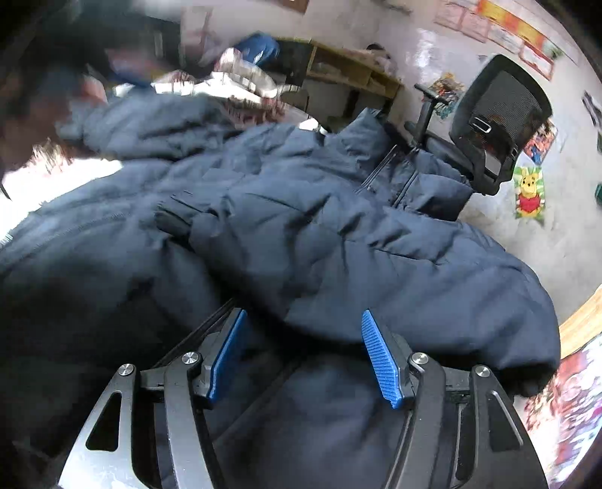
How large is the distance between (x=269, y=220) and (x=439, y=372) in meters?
0.13

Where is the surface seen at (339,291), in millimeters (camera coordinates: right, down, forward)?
(23, 23, 141)

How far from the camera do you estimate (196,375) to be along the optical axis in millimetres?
65

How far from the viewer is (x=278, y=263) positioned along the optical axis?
137mm

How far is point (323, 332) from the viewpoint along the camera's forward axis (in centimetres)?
12.9

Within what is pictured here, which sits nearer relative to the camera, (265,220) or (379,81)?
(265,220)

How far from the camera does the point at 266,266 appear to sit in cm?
13.6

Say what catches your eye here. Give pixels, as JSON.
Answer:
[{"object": "sleeve", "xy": [376, 255]}]

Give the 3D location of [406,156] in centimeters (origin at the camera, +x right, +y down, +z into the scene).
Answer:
(16.6, -15.8, 32.3)

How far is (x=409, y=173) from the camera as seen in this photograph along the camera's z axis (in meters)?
0.32

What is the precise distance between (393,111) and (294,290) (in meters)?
1.87

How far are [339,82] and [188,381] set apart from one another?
115.4 cm

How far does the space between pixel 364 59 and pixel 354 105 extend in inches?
21.73

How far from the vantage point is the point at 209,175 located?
7.87 inches

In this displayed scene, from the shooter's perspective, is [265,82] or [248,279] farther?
[265,82]

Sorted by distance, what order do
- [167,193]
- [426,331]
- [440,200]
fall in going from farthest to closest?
[440,200] > [167,193] > [426,331]

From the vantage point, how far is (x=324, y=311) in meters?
0.14

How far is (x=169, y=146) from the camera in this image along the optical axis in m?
0.22
